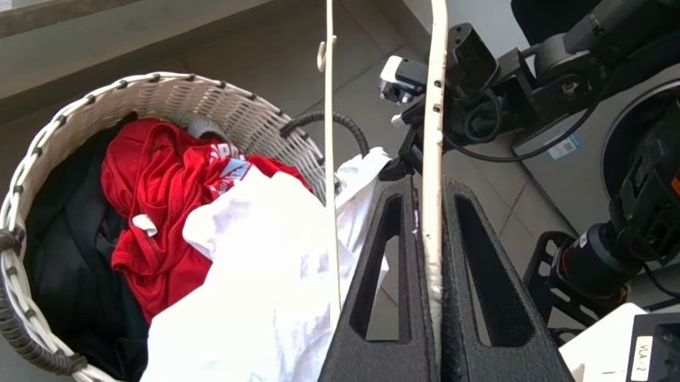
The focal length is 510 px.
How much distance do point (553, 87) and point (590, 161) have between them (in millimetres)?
1086

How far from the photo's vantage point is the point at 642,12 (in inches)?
17.79

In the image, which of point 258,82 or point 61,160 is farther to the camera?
point 258,82

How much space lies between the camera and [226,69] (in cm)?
112.2

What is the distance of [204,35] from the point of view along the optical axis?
1.071m

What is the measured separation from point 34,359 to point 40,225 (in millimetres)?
168

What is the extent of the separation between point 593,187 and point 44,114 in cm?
140.9

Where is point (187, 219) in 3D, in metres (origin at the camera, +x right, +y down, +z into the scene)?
(-0.153, 0.030, 0.524)

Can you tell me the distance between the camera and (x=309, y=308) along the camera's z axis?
50.4 centimetres

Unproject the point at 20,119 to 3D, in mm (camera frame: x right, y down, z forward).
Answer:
(-495, -110, 830)

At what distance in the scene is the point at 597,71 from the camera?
500 mm

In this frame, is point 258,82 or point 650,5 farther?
point 258,82

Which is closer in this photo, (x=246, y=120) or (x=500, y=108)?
(x=500, y=108)

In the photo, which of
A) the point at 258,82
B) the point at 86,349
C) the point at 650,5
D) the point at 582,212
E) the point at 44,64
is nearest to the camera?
the point at 650,5

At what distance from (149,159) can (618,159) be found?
4.287ft

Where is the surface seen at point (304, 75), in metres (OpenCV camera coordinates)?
(-0.083, -0.281, 1.255)

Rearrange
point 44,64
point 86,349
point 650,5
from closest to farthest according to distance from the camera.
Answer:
point 650,5
point 86,349
point 44,64

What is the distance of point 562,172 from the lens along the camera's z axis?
1.540 meters

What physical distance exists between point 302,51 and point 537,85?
0.848 m

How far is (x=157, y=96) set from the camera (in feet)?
2.035

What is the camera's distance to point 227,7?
3.385 feet

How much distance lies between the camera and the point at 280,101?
117.0cm

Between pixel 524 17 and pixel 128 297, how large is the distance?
0.703 metres
